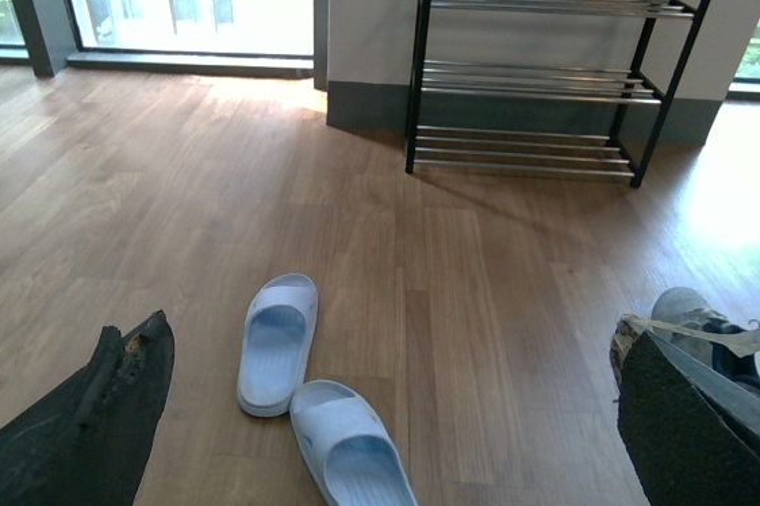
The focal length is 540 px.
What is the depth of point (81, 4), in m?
1.74
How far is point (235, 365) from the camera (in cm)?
72.7
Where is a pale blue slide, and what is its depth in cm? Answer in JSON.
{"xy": [346, 447], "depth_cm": 55.6}
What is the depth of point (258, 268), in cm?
88.7
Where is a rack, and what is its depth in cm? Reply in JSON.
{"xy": [597, 156], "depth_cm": 122.9}
